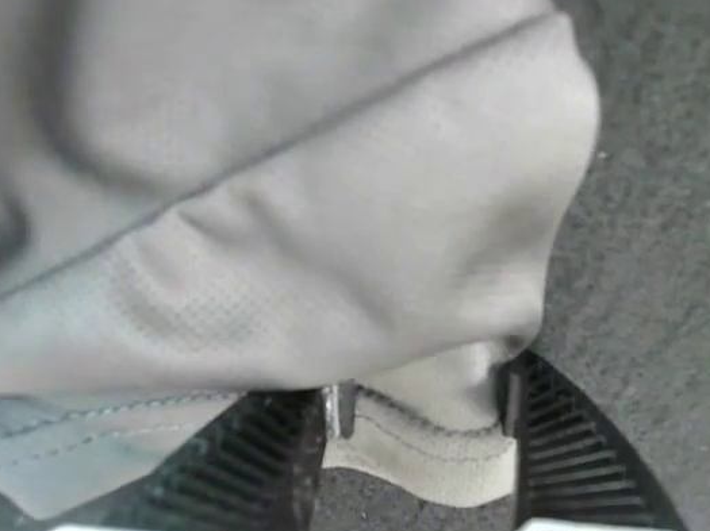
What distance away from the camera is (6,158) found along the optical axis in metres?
0.11

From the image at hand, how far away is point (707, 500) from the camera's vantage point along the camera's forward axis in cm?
13.5

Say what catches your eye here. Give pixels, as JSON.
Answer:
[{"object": "grey shirt", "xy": [284, 188]}]

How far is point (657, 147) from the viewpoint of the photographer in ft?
0.31

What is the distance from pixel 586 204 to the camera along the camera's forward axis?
10.1 cm

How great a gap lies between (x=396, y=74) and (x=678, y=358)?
7.6cm

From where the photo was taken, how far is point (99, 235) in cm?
10.9

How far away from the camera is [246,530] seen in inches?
3.42

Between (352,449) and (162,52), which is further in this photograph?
(352,449)

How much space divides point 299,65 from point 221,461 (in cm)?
6.4

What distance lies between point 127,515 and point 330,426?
1.77 inches

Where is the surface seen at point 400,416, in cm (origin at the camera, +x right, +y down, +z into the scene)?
(0.9, 3.1, 12.5)

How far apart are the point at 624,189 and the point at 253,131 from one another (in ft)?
0.20

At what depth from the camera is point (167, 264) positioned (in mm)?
105

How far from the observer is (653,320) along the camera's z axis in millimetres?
112

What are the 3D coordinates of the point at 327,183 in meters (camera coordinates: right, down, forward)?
(-0.004, -0.013, 0.096)

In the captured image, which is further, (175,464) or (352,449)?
(352,449)

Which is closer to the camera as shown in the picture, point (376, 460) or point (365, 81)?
point (365, 81)
